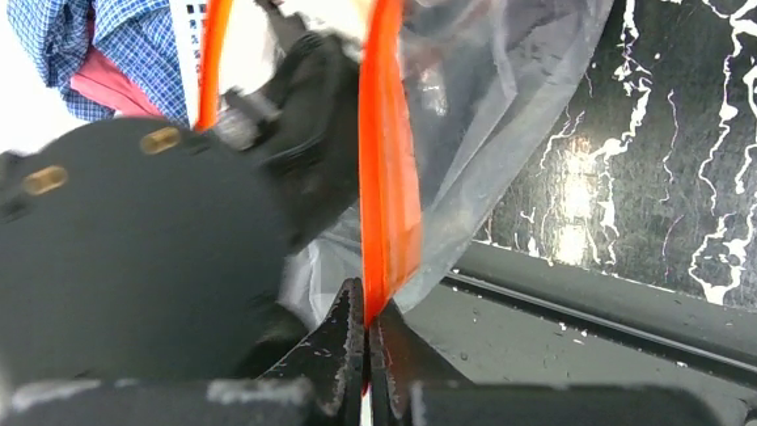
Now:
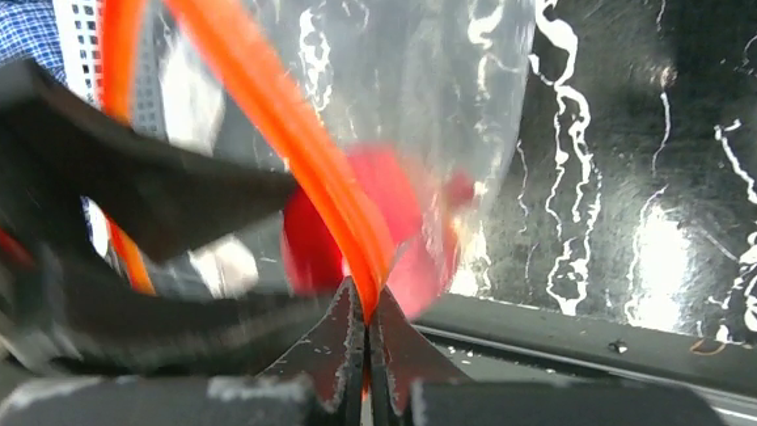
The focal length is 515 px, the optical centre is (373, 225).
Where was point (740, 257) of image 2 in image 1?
out of view
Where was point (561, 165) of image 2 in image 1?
[726, 122]
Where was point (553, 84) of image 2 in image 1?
[728, 17]
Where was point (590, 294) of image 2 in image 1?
[745, 281]
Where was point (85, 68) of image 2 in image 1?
[190, 8]
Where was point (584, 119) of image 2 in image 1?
out of view
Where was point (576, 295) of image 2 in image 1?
[727, 281]
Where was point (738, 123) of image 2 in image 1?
out of view
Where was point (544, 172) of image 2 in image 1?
[701, 130]
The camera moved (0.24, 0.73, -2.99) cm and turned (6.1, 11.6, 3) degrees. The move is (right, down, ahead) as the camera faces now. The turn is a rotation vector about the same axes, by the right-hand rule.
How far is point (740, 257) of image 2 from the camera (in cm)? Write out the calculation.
In image 1: out of view, so can't triangulate
Depth by eye ≈ 27.6 cm
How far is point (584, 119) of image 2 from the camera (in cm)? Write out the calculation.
In image 1: out of view, so can't triangulate
Depth by eye ≈ 29.7 cm
